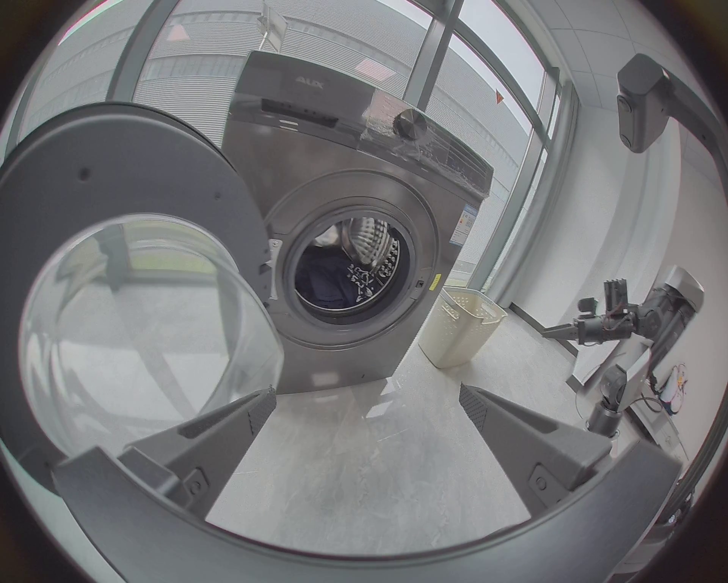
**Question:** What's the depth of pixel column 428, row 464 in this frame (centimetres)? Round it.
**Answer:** 50

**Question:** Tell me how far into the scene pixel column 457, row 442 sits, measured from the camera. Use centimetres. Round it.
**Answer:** 58

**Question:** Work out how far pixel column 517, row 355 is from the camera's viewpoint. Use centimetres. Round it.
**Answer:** 124

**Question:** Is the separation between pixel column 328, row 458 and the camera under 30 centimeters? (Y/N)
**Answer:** N

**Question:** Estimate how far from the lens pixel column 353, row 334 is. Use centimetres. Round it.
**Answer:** 54

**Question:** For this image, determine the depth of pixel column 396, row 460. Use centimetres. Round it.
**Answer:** 49

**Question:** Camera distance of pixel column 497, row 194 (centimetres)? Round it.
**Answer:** 150

